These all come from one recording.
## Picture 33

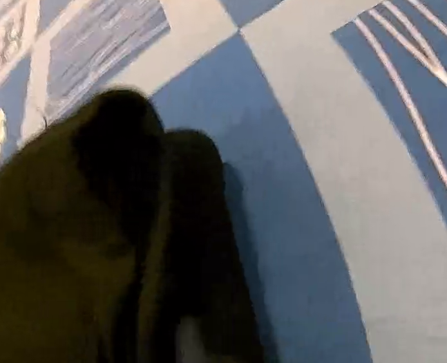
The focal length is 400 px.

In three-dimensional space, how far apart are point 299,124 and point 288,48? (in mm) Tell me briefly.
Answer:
The estimated distance from point 288,48 to point 299,124 is 52 millimeters.
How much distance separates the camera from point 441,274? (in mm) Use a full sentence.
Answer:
From where the picture was taken, point 441,274 is about 132 millimeters away.
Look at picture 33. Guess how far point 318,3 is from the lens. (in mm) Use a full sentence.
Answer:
Seen from the camera, point 318,3 lies at a depth of 216 millimeters.
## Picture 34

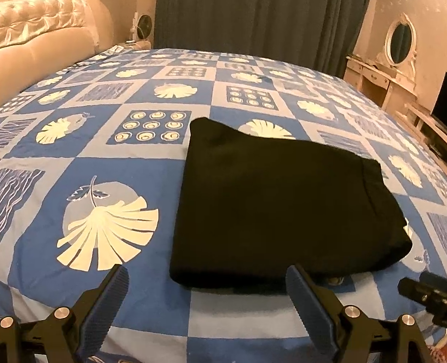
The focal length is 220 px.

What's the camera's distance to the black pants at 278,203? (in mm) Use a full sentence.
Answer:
The picture puts the black pants at 278,203 at a depth of 219 millimeters.
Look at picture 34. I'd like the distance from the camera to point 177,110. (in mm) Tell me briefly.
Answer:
The scene depth at point 177,110 is 479 millimeters.
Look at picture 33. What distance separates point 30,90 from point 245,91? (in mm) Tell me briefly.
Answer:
The distance separating point 30,90 and point 245,91 is roughly 297 millimeters.
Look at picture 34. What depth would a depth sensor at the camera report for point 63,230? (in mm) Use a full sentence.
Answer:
Relative to the camera, point 63,230 sits at a depth of 203 millimeters.
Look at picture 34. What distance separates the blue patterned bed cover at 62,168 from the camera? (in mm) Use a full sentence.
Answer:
The blue patterned bed cover at 62,168 lies at roughly 286 millimeters from the camera.
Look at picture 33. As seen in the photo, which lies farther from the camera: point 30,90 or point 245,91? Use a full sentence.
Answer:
Checking point 30,90 against point 245,91, the farther from the camera turns out to be point 30,90.
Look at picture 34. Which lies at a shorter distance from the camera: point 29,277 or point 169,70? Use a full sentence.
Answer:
Of point 29,277 and point 169,70, the shallower in depth is point 29,277.
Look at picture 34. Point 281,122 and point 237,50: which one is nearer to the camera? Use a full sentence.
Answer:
Out of point 281,122 and point 237,50, closest to the camera is point 281,122.
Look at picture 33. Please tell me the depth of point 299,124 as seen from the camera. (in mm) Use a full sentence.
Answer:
The estimated depth of point 299,124 from the camera is 194 millimeters.
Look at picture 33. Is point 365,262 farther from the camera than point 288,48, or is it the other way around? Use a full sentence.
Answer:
Between point 365,262 and point 288,48, the greater distance from the camera belongs to point 288,48.
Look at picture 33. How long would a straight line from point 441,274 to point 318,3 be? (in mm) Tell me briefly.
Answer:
Point 441,274 and point 318,3 sit about 162 millimeters from each other.
